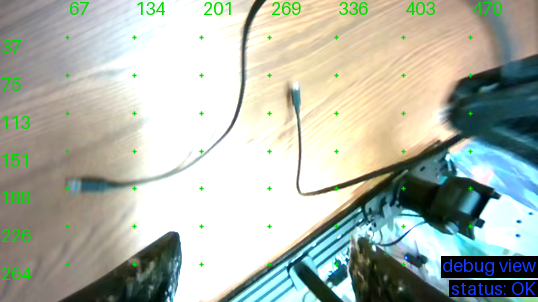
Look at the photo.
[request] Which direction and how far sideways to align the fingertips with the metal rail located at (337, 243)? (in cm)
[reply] right 12.0
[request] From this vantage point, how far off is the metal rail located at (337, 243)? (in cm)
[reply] 48.5
